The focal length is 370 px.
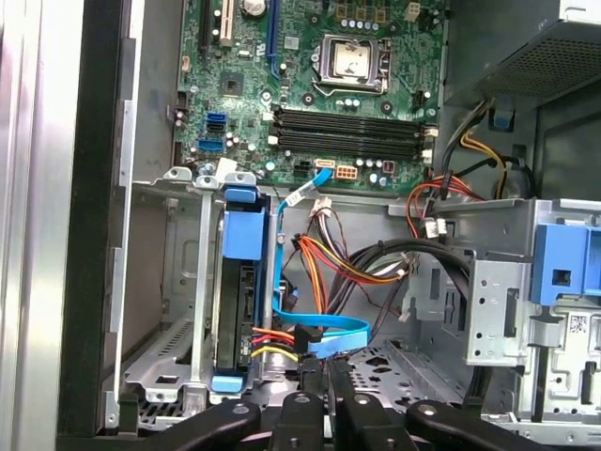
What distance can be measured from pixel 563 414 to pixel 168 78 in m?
0.38

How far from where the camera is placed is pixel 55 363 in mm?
360

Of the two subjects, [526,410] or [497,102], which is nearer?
[526,410]

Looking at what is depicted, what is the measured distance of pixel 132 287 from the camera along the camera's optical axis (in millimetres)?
267

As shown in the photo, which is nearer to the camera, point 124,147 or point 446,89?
point 124,147

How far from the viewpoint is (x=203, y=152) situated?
345 mm

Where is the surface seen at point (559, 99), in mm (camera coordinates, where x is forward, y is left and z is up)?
(351, -248, 125)

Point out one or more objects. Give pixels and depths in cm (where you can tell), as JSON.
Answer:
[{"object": "motherboard", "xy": [310, 93], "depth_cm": 35.1}, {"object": "cage", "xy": [192, 281]}, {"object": "bare blue bracket", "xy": [563, 273], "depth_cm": 21.2}]

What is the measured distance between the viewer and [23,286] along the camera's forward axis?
355 millimetres

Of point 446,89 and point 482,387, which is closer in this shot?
point 482,387

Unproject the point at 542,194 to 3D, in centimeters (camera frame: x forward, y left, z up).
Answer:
(36.0, -23.7, 3.5)

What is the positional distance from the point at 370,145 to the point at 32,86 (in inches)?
12.90

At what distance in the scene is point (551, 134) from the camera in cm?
35.6

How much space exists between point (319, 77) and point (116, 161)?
0.727 feet

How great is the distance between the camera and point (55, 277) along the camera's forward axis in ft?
1.17

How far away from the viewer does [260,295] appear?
8.60 inches

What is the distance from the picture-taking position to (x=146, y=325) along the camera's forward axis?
0.30m

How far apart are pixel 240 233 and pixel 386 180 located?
19.4 cm
